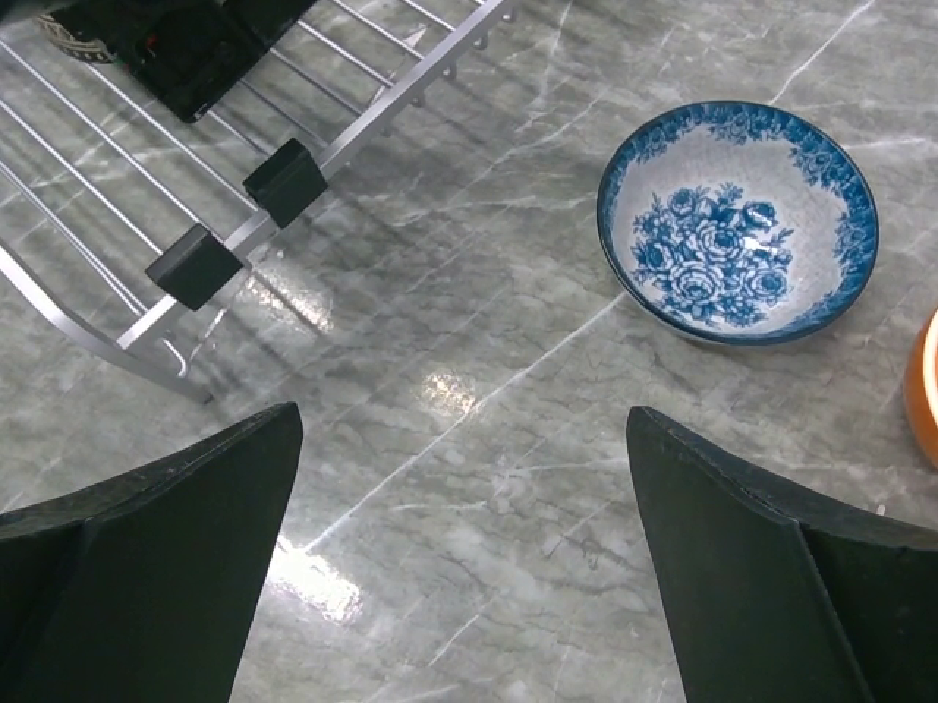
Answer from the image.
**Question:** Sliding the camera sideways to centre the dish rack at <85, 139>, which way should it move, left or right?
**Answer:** left

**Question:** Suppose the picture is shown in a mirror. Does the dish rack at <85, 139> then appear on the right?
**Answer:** yes

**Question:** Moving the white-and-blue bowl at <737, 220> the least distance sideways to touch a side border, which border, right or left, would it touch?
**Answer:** right

